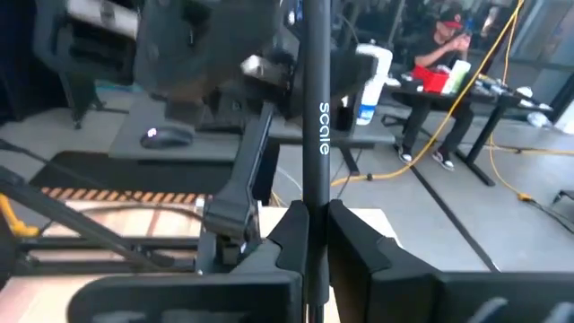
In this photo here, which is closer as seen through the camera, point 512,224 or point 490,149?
point 512,224

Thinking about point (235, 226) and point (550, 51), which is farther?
point (550, 51)

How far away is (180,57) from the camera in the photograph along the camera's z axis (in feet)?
0.45

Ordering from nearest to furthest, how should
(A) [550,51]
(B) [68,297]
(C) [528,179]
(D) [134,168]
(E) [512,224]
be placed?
(B) [68,297] → (D) [134,168] → (E) [512,224] → (C) [528,179] → (A) [550,51]

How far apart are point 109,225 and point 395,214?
1956 mm

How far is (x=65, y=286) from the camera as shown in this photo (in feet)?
1.57

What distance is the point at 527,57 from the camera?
3.84 metres

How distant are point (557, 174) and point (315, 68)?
4229mm

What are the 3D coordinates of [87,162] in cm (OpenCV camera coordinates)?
(-137.5, 1.0, 193.1)

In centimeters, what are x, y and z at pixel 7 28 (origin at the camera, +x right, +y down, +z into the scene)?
(-192.8, -89.8, 195.7)

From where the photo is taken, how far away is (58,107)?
246.4cm

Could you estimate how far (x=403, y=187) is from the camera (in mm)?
2466

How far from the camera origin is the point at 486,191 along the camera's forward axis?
2.63 meters

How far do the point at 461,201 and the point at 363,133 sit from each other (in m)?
2.03

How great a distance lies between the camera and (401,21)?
3145 millimetres

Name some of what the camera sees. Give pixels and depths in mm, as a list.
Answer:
- slim black pen (315,135): 97 mm

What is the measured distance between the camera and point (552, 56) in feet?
12.57

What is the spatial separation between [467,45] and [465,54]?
0.14 m
